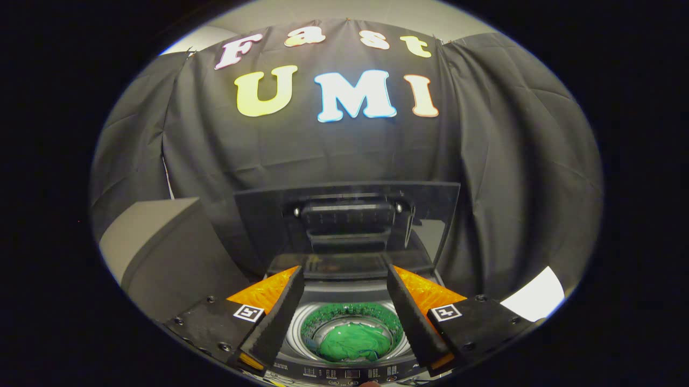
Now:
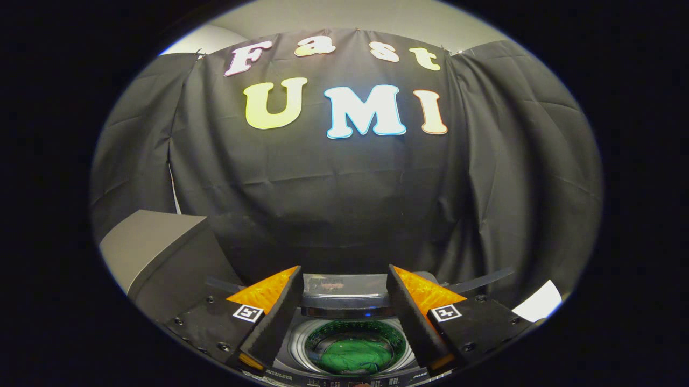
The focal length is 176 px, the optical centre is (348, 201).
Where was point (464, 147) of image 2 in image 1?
[455, 129]
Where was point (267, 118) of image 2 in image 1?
[258, 105]
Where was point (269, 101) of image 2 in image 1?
[260, 90]
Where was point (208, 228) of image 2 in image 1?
[202, 213]
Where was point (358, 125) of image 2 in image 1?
[348, 108]
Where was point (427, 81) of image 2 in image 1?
[418, 67]
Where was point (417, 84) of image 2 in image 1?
[407, 70]
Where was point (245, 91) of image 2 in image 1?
[236, 82]
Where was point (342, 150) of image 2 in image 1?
[333, 133]
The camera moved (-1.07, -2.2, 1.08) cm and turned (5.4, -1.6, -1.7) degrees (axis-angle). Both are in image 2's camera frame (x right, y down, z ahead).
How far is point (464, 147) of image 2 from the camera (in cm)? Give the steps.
Same point in image 1: (455, 129)
Lens distortion: too large to triangulate
Estimated depth: about 74.7 cm
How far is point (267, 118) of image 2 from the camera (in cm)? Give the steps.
Same point in image 1: (258, 105)
Lens distortion: too large to triangulate
Estimated depth: about 69.5 cm
